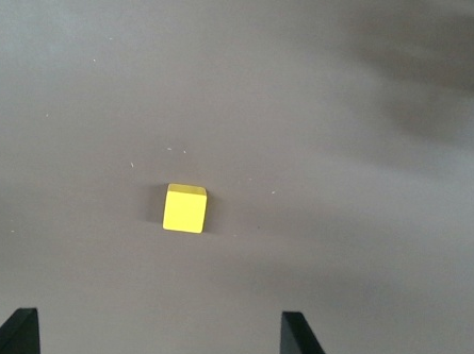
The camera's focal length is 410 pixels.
> Along the approach axis only, how far from the fingertips to the yellow block at pixel <186, 201>? Tell me briefly.
About 13.9 inches, forward only.
> Measure the sideways offset of the yellow block at pixel <186, 201> from the jaws. Tell me briefly.
Around 0.3 inches right.
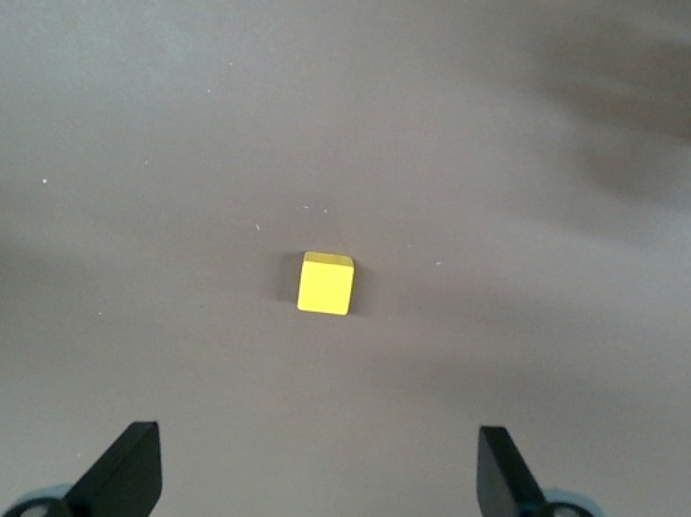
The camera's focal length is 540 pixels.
> Along the approach axis only, how far from the fingertips to the yellow block at pixel <326, 274>? Tell me briefly.
About 14.4 inches, forward only.
